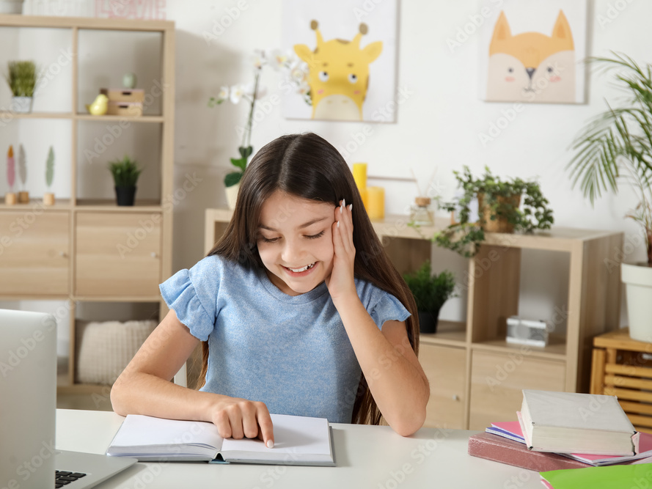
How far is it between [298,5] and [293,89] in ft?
1.19

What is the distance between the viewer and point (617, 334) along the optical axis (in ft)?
8.20

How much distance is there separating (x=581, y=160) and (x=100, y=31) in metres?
2.23

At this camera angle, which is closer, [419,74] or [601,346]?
[601,346]

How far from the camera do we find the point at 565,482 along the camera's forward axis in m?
1.04

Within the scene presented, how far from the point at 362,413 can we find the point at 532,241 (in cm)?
116

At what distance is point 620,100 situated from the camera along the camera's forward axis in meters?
2.71

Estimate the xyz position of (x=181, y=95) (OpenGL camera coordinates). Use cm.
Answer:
(-68, 70, -349)

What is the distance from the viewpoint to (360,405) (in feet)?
5.14

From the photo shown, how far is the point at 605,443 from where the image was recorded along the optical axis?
1.12m

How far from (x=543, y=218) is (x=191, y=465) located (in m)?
1.77

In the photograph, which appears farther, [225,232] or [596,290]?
[596,290]

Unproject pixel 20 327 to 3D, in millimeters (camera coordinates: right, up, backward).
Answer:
(-367, -99, -884)

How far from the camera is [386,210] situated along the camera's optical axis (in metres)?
3.16

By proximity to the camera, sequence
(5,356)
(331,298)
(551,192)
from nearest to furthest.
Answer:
1. (5,356)
2. (331,298)
3. (551,192)

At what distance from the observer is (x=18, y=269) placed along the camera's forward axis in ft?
10.5

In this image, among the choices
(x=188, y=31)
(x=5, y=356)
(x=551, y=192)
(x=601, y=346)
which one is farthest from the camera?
(x=188, y=31)

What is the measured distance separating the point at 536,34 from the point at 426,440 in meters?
2.01

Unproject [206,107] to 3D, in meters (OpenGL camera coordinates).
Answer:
(-0.56, 0.64, -3.47)

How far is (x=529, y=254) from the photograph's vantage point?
114 inches

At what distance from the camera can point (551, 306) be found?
113 inches

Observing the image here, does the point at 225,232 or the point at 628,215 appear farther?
the point at 628,215

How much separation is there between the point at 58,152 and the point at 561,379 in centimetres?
250
